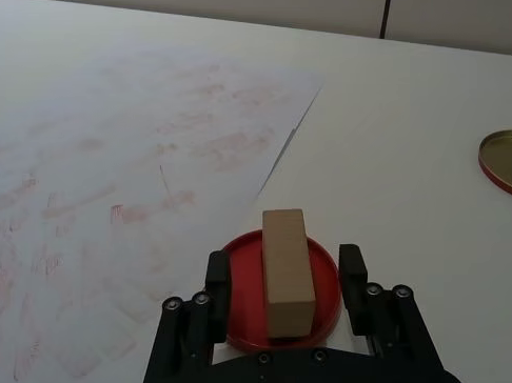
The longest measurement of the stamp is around 5cm.
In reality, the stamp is 2cm wide.
